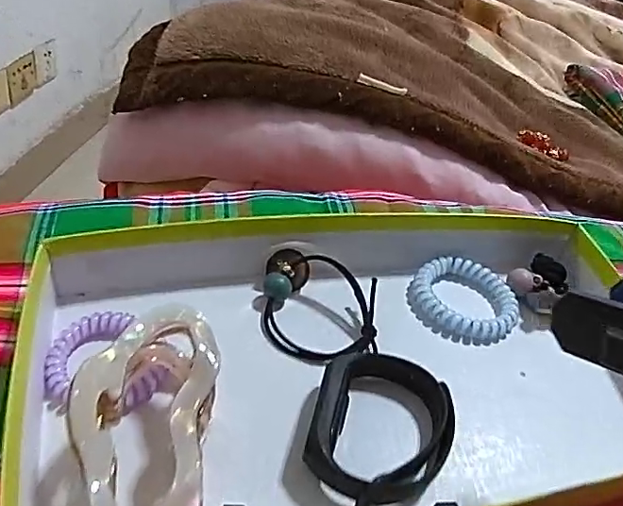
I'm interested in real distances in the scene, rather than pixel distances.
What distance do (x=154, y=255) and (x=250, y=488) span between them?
0.389ft

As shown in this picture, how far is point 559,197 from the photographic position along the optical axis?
46.0 cm

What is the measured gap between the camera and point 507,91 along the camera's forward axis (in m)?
0.594

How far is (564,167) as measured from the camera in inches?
18.98

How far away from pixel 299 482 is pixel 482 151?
13.18 inches

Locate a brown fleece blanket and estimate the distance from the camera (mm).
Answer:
(439, 42), 596 mm

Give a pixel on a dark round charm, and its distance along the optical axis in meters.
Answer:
(292,268), 0.273 meters

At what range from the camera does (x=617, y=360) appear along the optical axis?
13.5 cm

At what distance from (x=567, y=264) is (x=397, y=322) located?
11.3cm

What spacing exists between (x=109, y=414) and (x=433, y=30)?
1.843 feet

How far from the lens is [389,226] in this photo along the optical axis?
284mm

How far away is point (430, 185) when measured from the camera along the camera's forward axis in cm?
44.3

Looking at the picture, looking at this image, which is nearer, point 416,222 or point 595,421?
point 595,421

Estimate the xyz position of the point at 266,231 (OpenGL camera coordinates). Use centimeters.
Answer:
(-2.1, 1.0, -27.1)

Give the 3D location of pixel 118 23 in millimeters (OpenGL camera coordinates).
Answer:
(-491, 612, -1367)

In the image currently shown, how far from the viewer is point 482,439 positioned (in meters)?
0.221

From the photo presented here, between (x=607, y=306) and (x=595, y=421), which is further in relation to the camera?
(x=595, y=421)

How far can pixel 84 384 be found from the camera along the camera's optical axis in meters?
0.174

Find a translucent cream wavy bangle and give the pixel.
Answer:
(145,420)
